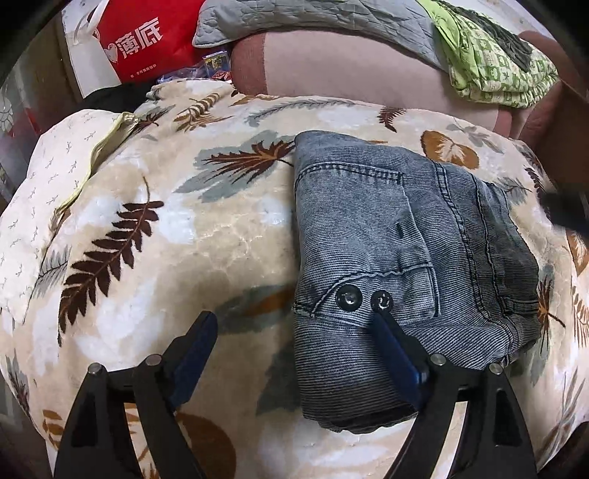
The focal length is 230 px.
<question>What is the distance between the camera and point 315,274 in centimeters? Reply in plain English.</question>
<answer>I'd say 11.3 cm.</answer>
<question>What distance is there between point 438,119 and point 305,353 in centimeters? Reply in plain English.</question>
<answer>Looks like 51.9 cm.</answer>
<question>What's the z-distance of point 438,119 from the camera in centimeters? Reply in plain English.</question>
<answer>35.0 cm or so.</answer>
<question>Can you tell if point 305,353 is closer to the camera than point 319,184? Reply YES or NO.</question>
<answer>YES.</answer>
